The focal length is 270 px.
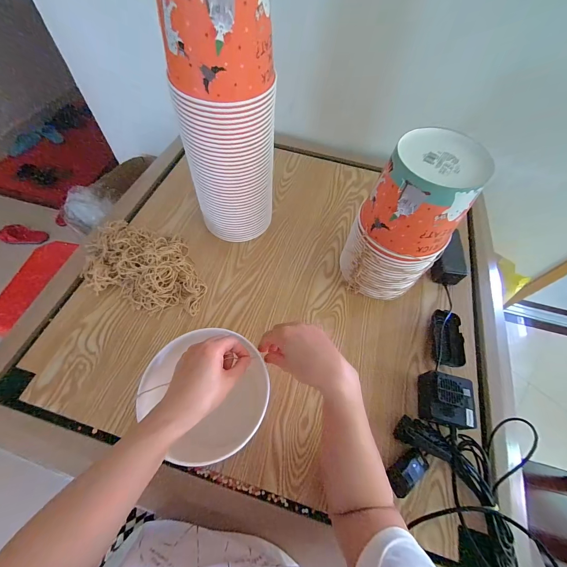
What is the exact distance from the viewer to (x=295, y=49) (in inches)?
28.36

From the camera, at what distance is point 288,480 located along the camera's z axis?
40.9 centimetres

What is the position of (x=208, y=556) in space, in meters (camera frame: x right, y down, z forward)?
(-0.089, 0.325, 0.321)

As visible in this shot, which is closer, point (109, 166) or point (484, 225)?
point (484, 225)

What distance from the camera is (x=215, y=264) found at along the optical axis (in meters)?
0.590

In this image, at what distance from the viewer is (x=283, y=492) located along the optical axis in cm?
40.4

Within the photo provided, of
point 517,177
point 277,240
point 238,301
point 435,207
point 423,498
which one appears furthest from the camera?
point 517,177

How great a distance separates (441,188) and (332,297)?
0.941 ft

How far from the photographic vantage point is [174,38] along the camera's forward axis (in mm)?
323

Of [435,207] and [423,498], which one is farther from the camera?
[423,498]

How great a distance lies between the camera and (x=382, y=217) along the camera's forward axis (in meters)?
0.420

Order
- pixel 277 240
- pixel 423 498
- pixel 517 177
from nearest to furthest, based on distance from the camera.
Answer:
1. pixel 423 498
2. pixel 277 240
3. pixel 517 177

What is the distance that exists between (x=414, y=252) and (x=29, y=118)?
4.227 ft

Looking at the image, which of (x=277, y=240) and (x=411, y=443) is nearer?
(x=411, y=443)

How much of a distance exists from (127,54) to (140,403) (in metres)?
1.184

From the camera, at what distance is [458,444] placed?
0.424 m

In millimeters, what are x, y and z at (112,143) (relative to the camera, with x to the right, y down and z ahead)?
(-675, -555, 1065)

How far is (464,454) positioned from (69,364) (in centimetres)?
66.9

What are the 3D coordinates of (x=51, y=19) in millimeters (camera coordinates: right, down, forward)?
(-671, -765, 778)

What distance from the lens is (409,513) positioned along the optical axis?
395mm

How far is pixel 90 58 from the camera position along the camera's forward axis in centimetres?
88.6

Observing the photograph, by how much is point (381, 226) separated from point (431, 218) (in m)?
0.072

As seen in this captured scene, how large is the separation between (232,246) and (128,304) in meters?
0.243
